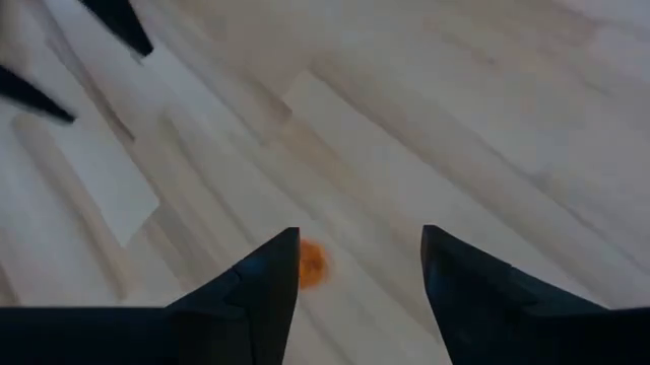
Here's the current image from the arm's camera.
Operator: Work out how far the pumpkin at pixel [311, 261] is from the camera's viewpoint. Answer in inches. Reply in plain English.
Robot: The distance from the camera to the pumpkin at pixel [311, 261] is 6.8 in.
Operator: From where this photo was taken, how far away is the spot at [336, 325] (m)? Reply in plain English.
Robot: The spot at [336, 325] lies at roughly 0.161 m from the camera.
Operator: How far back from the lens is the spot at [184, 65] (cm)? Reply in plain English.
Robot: From where the picture was taken, the spot at [184, 65] is about 23.1 cm away.
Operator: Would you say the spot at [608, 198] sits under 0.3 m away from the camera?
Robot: yes
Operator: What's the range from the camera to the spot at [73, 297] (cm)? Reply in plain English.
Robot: The depth of the spot at [73, 297] is 22.3 cm.
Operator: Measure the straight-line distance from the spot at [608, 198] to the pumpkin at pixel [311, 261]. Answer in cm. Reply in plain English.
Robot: Measured point to point, the spot at [608, 198] and the pumpkin at pixel [311, 261] are 13.4 cm apart.
